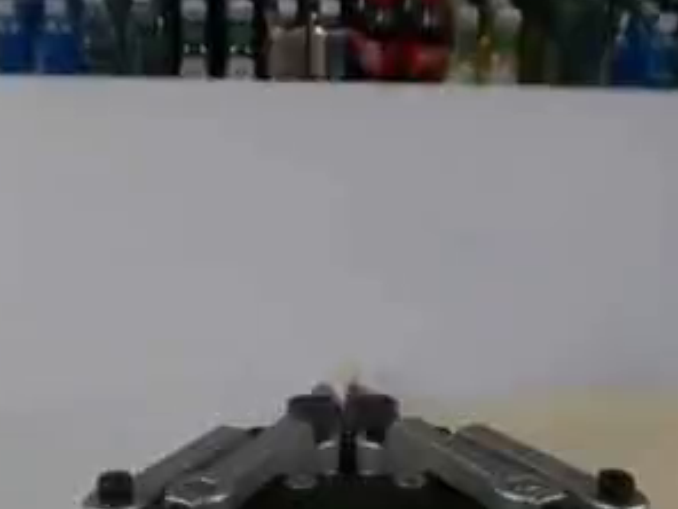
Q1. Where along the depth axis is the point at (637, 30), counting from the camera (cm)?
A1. 125.0

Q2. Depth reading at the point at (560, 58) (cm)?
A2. 119.0

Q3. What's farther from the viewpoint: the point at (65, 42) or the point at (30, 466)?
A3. point at (65, 42)

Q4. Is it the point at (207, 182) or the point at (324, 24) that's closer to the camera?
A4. point at (207, 182)

